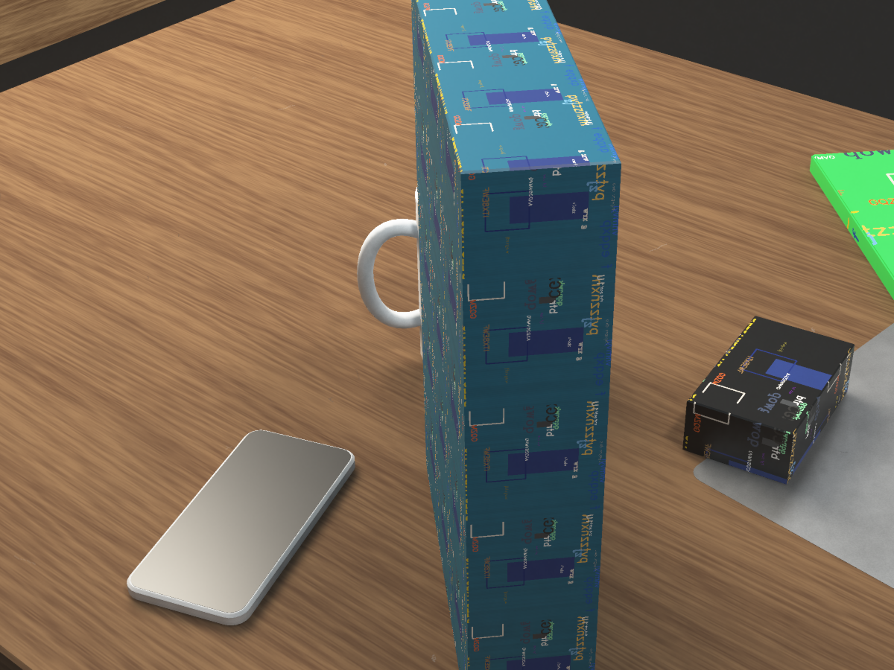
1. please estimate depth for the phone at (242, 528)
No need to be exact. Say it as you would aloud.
thirty-one inches
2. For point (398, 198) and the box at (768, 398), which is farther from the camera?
point (398, 198)
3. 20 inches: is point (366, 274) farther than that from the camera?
yes
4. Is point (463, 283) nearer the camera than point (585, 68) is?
yes
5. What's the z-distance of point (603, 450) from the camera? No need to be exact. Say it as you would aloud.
twenty-three inches
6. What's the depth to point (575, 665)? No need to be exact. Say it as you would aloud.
twenty-six inches
